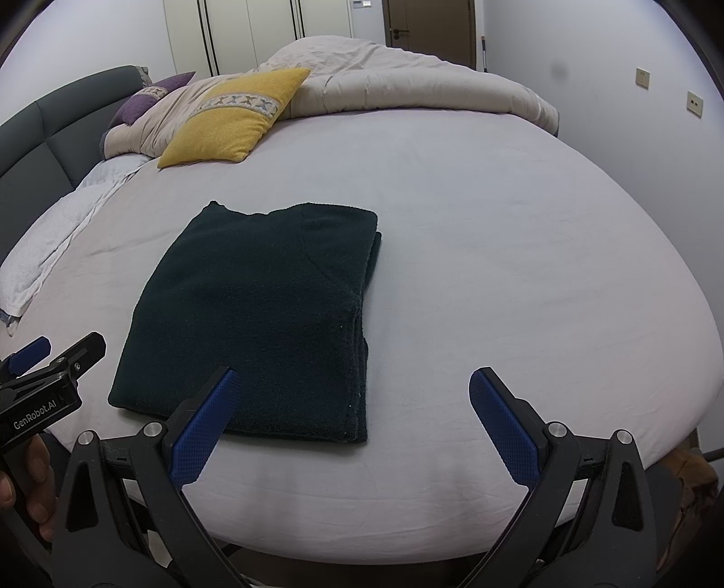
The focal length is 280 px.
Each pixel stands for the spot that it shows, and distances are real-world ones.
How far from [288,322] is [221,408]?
0.108 metres

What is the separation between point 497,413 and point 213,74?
266.7 centimetres

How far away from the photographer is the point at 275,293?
21.5cm

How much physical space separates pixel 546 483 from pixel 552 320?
8.27 inches

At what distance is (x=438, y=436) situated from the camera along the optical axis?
0.162 metres

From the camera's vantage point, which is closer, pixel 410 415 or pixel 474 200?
pixel 410 415

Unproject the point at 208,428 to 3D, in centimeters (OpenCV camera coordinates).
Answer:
(-5.0, 4.8, 8.0)

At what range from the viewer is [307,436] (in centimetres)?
15.5

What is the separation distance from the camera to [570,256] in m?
0.252

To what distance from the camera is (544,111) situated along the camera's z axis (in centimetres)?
62.1

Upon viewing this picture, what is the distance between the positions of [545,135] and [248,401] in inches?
33.16

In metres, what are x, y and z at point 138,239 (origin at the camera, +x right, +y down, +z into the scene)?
(-0.395, -0.097, 0.397)

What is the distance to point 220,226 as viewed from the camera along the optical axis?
0.304 m

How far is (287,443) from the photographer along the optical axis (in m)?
0.168

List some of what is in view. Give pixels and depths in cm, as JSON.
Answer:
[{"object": "bed", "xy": [498, 235], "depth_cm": 28.8}]

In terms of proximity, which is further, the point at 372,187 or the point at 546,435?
the point at 372,187

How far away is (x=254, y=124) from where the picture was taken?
0.582 m

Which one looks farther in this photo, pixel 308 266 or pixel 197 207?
pixel 197 207
